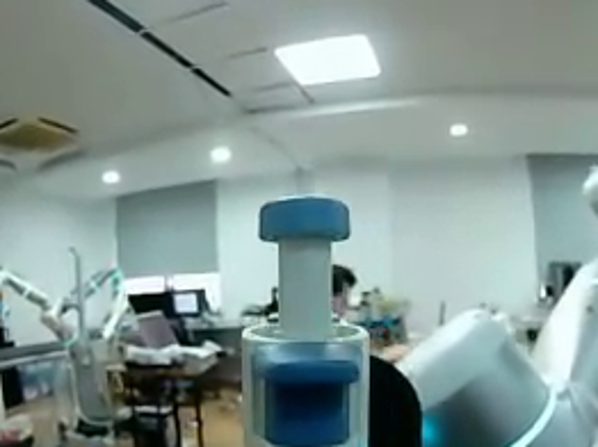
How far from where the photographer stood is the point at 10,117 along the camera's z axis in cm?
336.9

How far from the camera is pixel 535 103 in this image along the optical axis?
11.727 feet

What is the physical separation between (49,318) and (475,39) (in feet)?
10.377

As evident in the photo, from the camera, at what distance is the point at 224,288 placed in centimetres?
583.6

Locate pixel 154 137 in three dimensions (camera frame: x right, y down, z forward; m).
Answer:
(-1.313, -0.818, 4.284)

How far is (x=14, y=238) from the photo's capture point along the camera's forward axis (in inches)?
192.63

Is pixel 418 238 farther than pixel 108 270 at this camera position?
Yes

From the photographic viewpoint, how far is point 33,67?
2713 mm

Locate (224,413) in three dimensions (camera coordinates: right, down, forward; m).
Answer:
(-0.686, 1.725, 4.147)

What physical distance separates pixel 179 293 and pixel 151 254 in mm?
746

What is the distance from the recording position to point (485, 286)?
4933 mm

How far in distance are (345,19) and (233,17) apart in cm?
63.9

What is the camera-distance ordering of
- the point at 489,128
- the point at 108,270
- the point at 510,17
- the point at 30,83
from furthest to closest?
the point at 489,128
the point at 108,270
the point at 30,83
the point at 510,17

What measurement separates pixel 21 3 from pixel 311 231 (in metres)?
2.697

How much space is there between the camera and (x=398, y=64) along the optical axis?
3298mm

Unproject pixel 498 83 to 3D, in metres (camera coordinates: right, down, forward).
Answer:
(1.536, -1.156, 3.483)

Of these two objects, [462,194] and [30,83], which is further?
[462,194]

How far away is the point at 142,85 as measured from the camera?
3336mm

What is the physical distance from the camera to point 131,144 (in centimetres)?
434.5

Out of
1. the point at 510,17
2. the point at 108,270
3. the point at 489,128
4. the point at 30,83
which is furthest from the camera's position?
the point at 489,128

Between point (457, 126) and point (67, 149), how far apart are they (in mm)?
3716

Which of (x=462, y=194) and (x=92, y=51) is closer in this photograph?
(x=92, y=51)

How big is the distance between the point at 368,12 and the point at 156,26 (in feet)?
3.935
